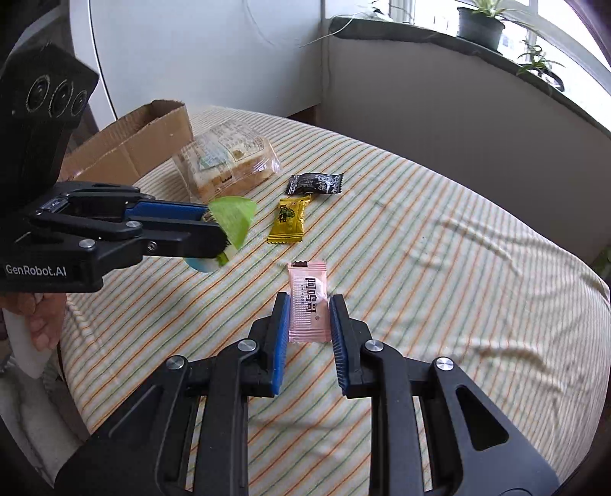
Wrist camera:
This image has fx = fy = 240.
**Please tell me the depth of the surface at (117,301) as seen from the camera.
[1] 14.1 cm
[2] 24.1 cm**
1

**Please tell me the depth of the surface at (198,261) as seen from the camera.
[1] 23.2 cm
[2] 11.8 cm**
2

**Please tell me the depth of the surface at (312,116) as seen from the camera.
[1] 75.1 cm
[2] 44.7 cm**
1

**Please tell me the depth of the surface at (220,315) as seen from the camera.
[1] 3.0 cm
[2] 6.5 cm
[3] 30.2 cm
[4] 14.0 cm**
4

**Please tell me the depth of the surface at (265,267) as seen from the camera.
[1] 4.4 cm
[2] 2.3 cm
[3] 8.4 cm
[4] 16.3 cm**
4

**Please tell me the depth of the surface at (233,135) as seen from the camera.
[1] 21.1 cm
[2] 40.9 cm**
1

